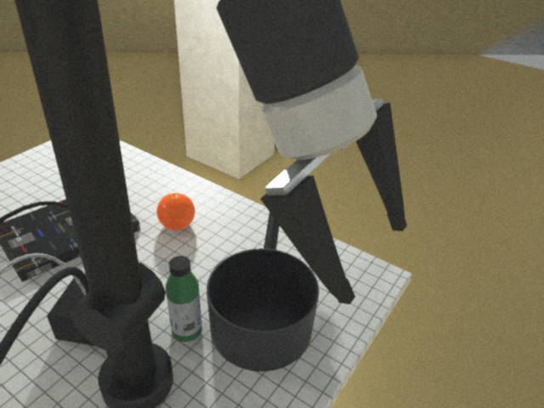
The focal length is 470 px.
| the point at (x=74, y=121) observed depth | 38.7 centimetres |
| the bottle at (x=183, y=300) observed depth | 67.6 centimetres |
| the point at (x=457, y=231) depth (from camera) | 237.4 centimetres |
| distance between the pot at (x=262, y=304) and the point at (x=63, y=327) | 31.1 centimetres |
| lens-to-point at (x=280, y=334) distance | 64.8 centimetres |
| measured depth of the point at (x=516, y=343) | 183.4 centimetres |
